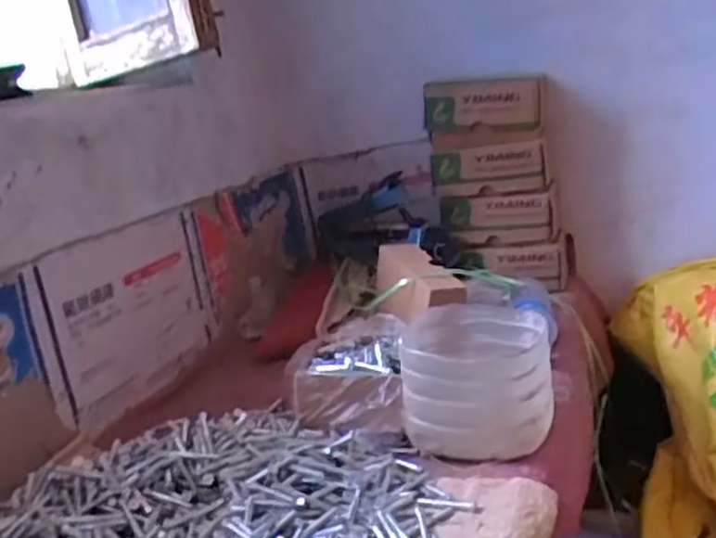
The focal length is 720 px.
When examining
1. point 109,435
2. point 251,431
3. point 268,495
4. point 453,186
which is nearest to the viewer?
point 268,495

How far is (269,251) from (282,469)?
0.604 meters

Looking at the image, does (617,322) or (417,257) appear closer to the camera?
(417,257)

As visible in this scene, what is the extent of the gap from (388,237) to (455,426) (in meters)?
0.526

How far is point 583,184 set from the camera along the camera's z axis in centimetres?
119.1

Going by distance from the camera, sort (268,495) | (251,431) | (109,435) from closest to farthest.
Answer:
(268,495) → (251,431) → (109,435)

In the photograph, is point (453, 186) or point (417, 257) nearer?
point (417, 257)

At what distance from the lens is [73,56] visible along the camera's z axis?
108.6cm

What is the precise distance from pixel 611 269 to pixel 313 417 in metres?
0.722

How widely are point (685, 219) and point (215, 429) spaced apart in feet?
2.947

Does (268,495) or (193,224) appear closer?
(268,495)

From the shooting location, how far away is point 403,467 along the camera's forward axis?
2.406 feet

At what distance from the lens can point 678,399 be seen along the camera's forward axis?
106.9 cm

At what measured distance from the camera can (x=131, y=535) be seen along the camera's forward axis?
24.96 inches

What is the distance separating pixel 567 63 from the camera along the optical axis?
50.20 inches

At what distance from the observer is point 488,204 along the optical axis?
1.138 m

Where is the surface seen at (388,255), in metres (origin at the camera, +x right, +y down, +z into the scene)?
(0.042, -0.019, 1.006)

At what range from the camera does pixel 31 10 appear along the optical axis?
3.675ft

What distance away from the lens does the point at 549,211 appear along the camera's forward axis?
1.125m

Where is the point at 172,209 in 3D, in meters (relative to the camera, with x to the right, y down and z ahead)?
(-0.267, -0.086, 1.040)

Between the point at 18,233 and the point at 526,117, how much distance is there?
728 millimetres

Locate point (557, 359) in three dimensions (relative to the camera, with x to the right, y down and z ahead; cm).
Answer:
(25.5, 11.6, 92.0)

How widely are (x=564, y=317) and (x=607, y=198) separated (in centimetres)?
24.2
